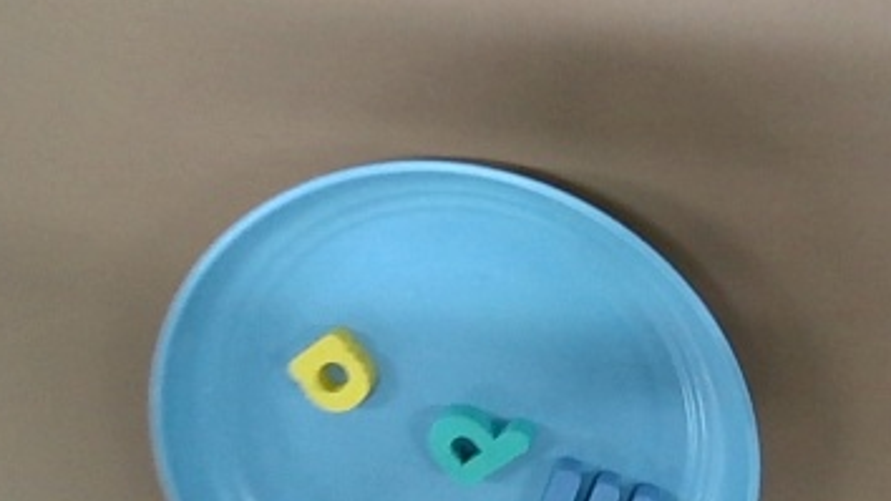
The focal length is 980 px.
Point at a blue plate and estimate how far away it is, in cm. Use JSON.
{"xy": [494, 295], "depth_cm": 31.3}
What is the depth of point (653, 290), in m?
0.30
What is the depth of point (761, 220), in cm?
29.9
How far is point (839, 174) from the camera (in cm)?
29.2
